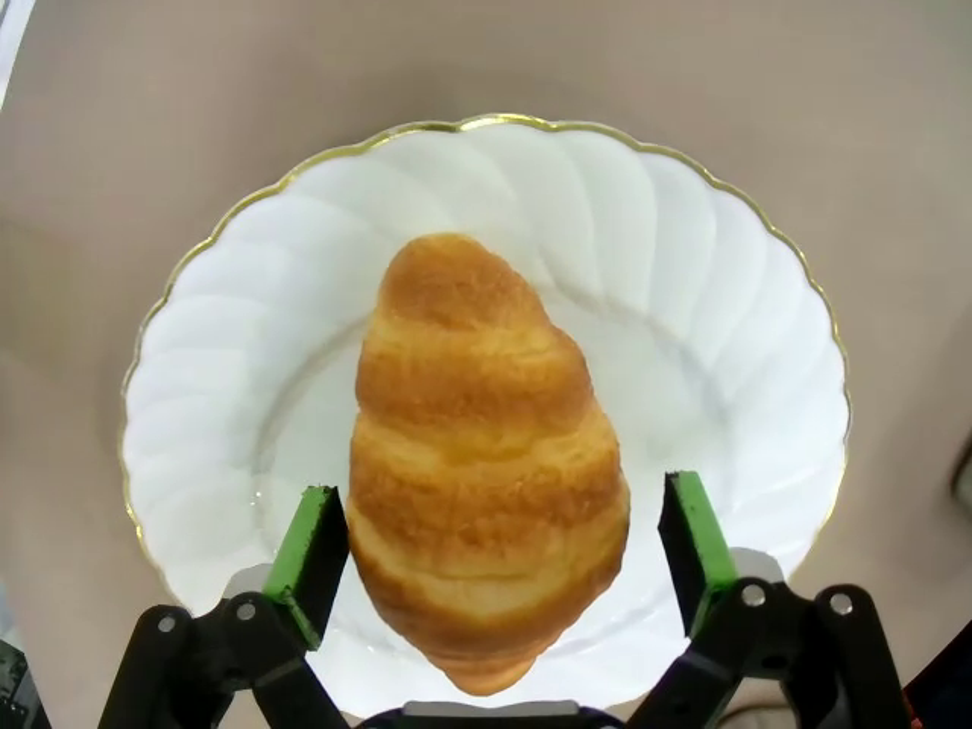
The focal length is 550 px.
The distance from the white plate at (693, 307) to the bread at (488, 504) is 3 inches.
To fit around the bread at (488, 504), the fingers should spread 2 inches.
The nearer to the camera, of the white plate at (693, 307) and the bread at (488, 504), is the bread.
